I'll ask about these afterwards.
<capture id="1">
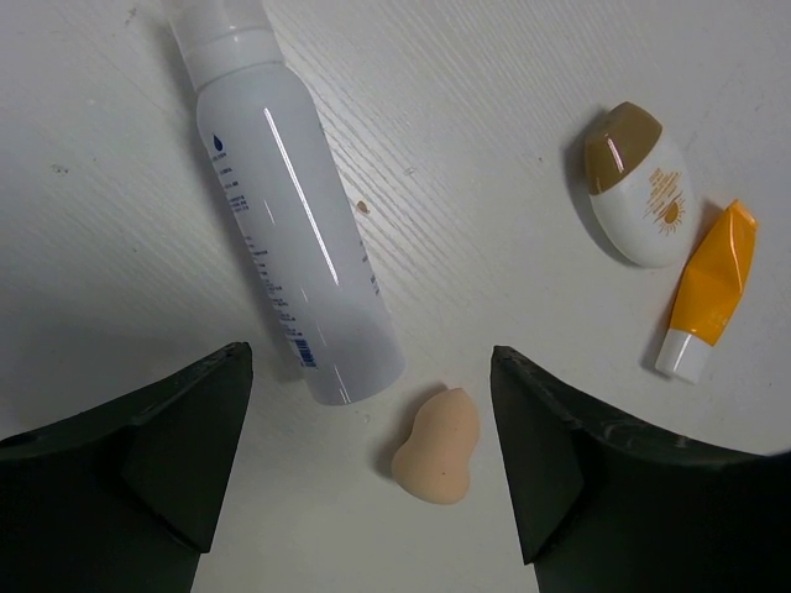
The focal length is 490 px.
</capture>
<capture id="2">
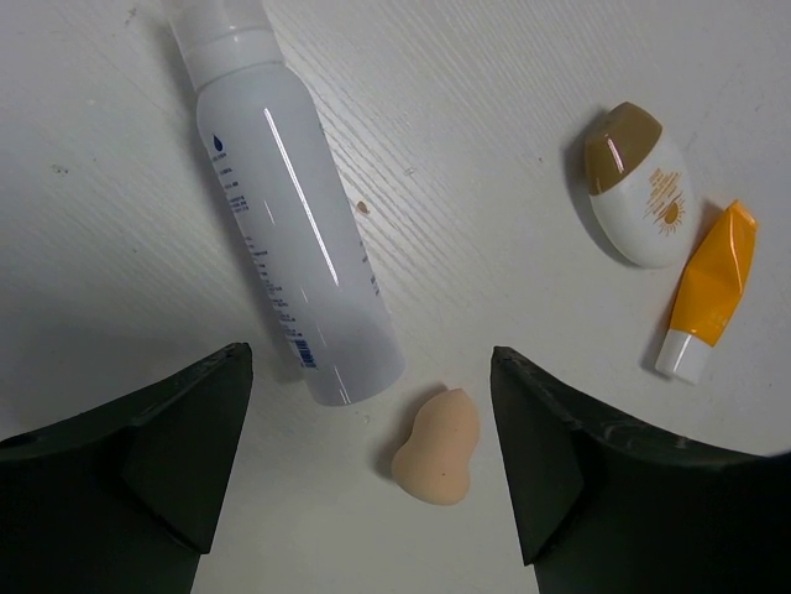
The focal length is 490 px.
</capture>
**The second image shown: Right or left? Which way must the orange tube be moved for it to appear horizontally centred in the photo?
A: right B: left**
B

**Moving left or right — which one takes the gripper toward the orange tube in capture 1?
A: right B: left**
A

